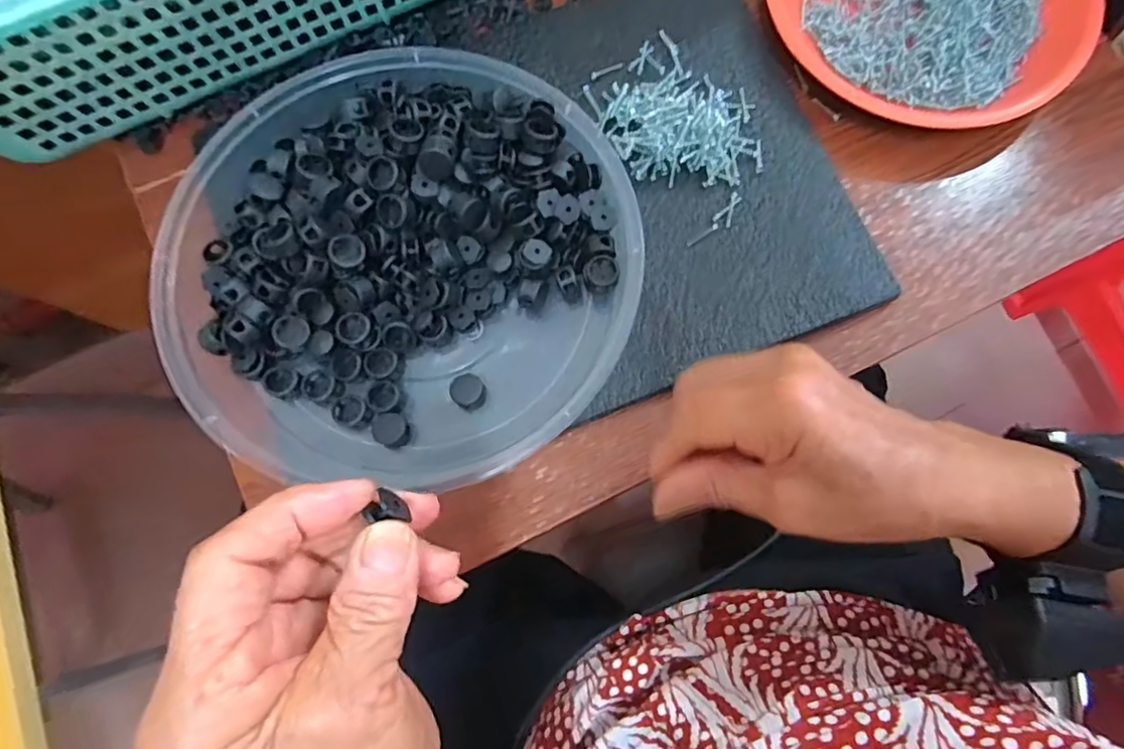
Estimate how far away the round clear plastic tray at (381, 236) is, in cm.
30.2
